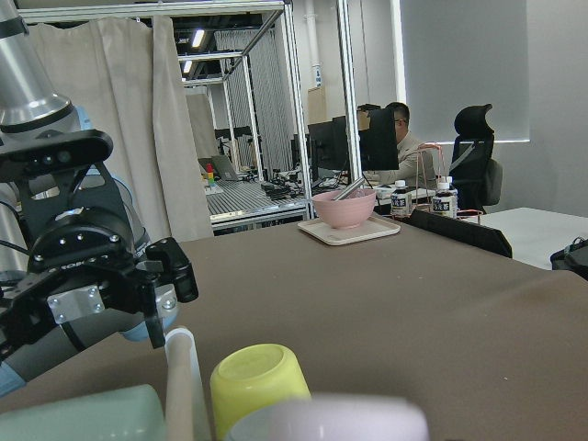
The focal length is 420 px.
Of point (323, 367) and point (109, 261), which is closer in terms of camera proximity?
point (109, 261)

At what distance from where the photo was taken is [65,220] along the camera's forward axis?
28.4 centimetres

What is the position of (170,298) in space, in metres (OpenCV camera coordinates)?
(-0.073, 0.046, 0.247)

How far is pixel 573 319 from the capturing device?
0.59m

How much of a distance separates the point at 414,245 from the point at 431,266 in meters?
0.16

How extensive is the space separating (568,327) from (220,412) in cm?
51.3

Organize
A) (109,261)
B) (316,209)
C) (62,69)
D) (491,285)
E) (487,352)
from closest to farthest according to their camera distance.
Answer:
(109,261), (487,352), (491,285), (316,209), (62,69)

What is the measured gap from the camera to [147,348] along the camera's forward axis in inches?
26.16

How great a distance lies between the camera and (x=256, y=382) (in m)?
0.26

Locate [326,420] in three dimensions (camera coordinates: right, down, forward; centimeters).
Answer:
(1.6, 10.2, 21.6)

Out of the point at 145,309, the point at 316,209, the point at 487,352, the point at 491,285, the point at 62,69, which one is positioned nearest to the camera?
the point at 145,309

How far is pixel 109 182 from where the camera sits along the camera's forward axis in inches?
12.39

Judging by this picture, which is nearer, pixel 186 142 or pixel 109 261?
pixel 109 261

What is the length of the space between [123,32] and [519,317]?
71.19 inches

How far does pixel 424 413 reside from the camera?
44.0cm

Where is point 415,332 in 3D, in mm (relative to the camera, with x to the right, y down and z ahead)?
(172, 162, 608)

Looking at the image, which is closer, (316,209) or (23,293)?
(23,293)

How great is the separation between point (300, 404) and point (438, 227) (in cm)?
93.9

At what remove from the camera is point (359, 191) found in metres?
1.35

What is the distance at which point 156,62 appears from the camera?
1808mm

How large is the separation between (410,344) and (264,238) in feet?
2.46

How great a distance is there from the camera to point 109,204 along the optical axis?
1.029 ft

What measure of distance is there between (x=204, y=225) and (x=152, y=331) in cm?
172.3
